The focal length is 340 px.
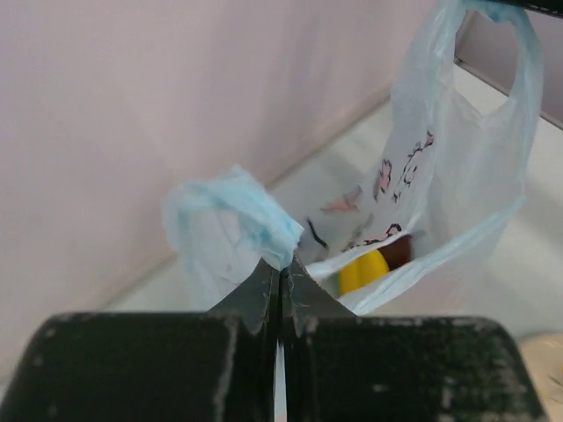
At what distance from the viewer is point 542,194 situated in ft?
1.75

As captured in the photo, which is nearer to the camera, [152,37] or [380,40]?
[152,37]

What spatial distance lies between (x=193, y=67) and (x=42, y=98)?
0.13 metres

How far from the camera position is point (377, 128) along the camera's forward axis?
61.3 centimetres

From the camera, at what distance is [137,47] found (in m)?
0.28

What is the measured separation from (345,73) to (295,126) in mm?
109

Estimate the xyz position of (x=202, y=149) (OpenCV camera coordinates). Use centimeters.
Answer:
(-9.8, -7.4, 41.2)

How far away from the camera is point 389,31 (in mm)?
524

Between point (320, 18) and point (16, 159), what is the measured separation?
0.34 metres

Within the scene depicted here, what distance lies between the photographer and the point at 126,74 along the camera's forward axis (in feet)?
0.93

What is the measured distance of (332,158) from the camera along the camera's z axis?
0.58 meters

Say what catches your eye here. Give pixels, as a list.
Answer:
- yellow banana (361,271)

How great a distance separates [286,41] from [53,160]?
0.871 ft

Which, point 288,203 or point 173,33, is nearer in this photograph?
point 173,33

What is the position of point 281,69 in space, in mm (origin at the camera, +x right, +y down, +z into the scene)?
(-4, -170, 413)

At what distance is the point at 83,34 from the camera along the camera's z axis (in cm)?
24.2

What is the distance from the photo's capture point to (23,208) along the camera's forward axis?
300mm

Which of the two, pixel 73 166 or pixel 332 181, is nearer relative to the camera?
pixel 73 166
